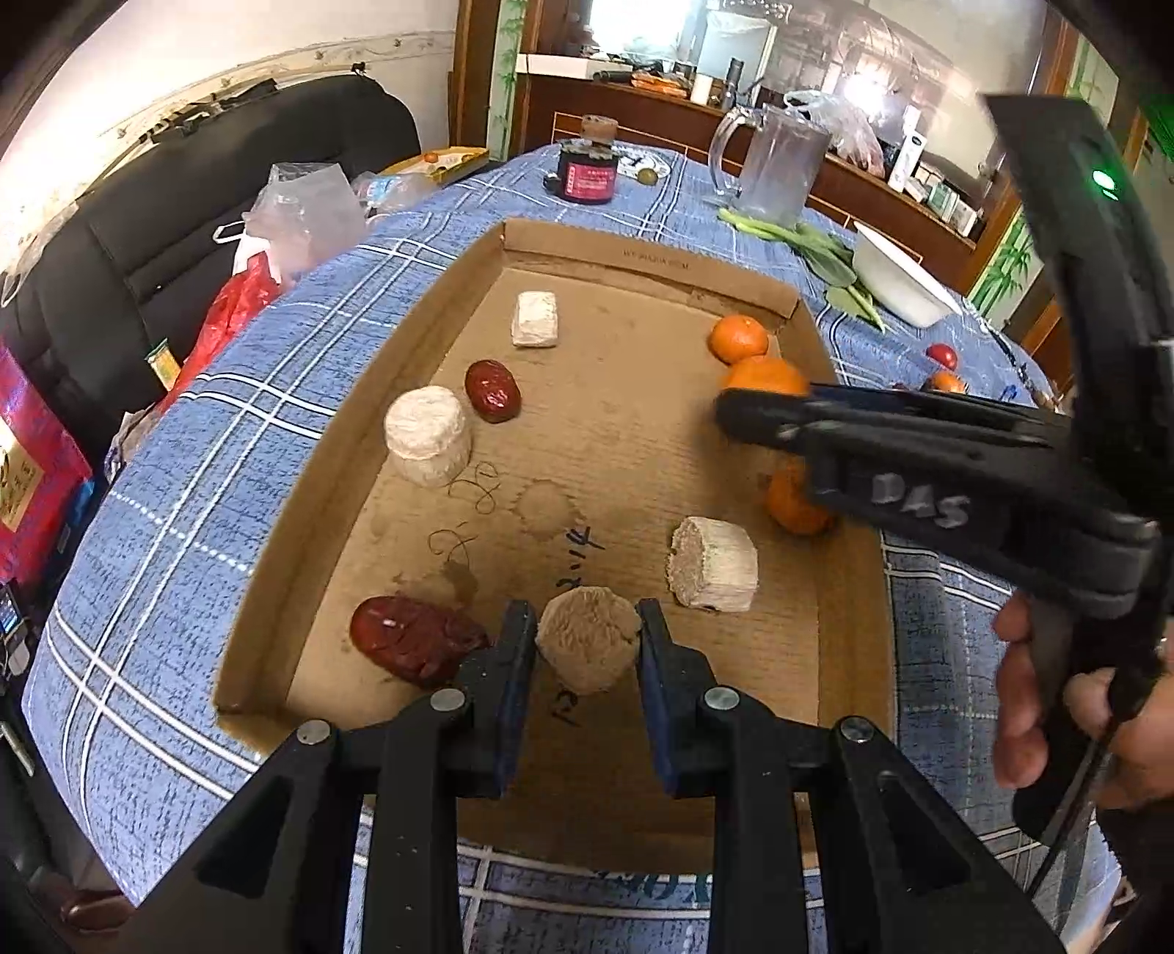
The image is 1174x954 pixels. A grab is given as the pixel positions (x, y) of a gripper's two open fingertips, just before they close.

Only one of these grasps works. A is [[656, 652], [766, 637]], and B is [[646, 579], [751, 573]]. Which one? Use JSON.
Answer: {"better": "B", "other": "slips"}

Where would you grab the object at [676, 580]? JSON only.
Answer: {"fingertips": [[619, 589], [769, 561]]}

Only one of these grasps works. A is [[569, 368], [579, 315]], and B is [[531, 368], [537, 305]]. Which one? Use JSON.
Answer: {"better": "B", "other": "slips"}

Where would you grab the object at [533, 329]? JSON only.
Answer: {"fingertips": [[507, 304], [588, 360]]}

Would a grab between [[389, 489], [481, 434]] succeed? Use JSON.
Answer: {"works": true}

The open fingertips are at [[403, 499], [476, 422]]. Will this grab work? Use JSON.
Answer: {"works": true}

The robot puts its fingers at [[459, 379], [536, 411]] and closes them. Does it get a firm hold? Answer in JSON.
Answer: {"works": true}

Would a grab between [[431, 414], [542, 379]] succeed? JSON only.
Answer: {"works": false, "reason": "blocked"}

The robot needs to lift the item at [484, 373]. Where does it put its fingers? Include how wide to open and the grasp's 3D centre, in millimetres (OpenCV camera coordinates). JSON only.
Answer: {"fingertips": [[440, 382], [551, 410]], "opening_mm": 55, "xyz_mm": [-42, -45, 200]}

